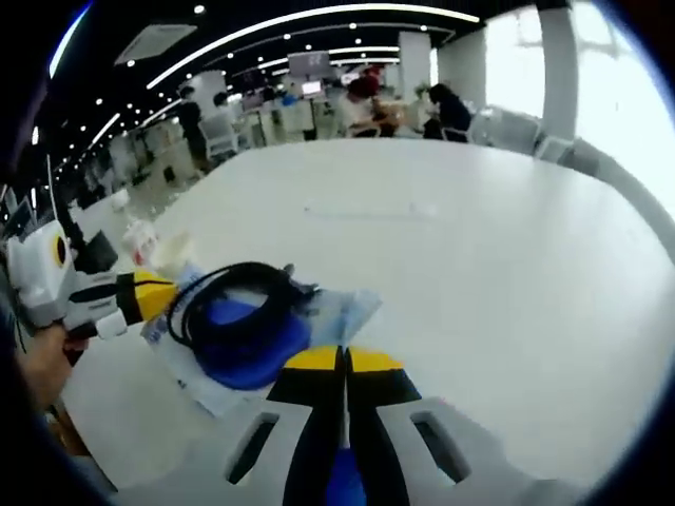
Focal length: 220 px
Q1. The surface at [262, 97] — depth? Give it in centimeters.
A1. Roughly 256.3 centimeters.

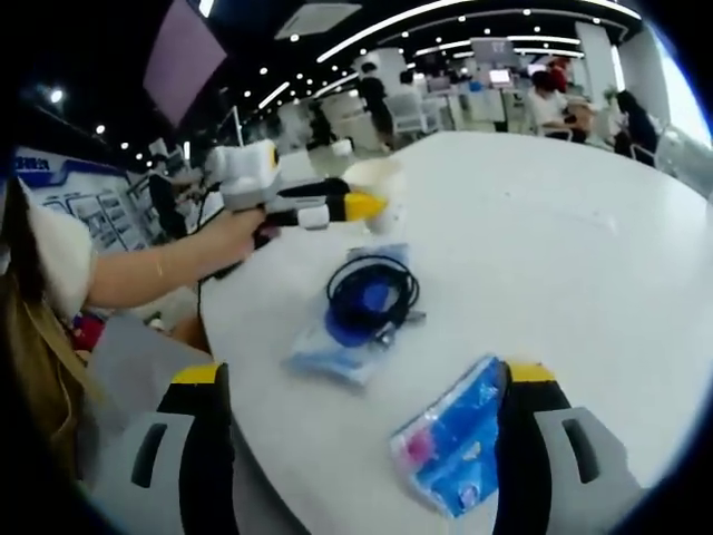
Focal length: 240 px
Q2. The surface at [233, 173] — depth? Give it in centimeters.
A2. Roughly 20.4 centimeters.

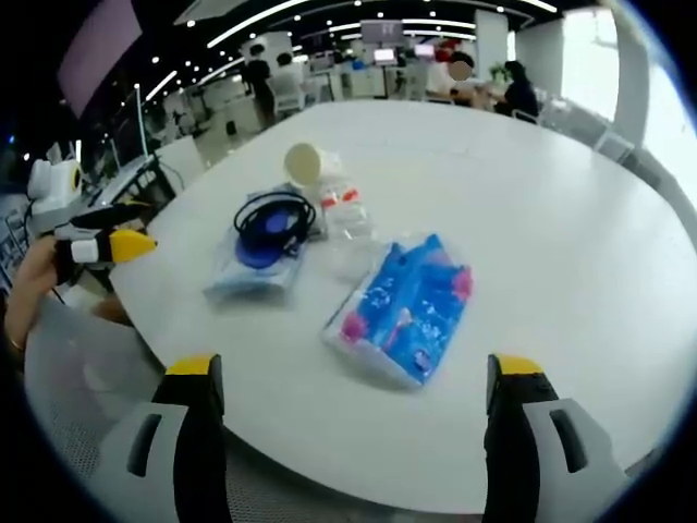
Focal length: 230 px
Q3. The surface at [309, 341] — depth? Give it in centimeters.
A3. Roughly 20.2 centimeters.

